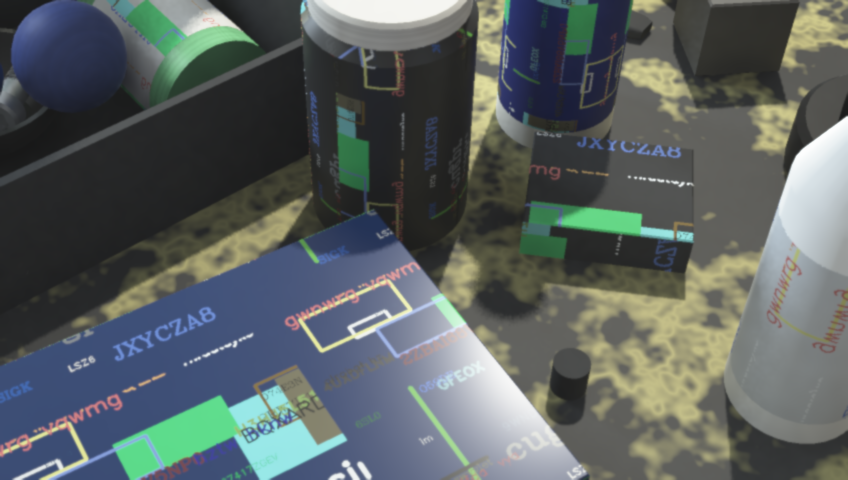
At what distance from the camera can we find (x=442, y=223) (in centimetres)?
61.2

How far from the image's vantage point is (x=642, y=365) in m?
0.58

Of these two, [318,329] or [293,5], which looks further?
[293,5]

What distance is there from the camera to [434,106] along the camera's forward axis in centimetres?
54.9

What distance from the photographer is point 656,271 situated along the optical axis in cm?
61.6

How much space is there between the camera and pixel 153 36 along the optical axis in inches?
24.88

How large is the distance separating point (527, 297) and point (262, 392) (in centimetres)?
17.0

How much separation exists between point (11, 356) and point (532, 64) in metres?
0.29

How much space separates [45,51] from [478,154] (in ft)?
0.76

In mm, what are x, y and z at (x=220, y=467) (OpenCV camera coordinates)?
(-76, 85, 457)

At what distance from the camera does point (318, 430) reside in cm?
46.9

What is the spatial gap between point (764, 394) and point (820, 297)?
0.234 feet

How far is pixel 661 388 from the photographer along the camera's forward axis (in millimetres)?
567

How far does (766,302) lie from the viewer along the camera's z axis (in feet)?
1.67

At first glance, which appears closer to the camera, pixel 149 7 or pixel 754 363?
pixel 754 363

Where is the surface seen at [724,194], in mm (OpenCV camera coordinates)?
(160, -24, 655)

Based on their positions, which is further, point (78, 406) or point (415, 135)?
point (415, 135)
